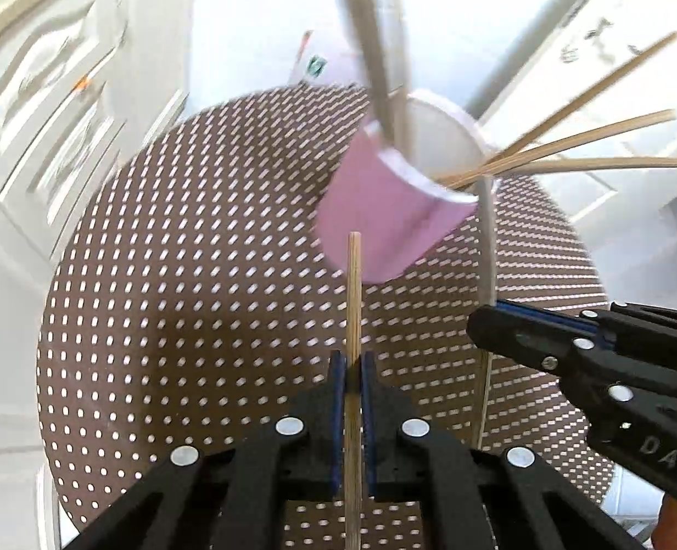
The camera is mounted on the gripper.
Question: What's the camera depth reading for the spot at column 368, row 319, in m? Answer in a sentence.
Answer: I'd say 0.229 m.

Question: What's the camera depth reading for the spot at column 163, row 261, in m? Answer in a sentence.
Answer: I'd say 0.200 m.

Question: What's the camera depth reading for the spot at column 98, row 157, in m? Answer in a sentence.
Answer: I'd say 0.595 m.

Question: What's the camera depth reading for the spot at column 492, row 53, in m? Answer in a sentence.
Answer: I'd say 0.779 m.

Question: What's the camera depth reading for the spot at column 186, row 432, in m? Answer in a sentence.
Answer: I'd say 0.166 m.

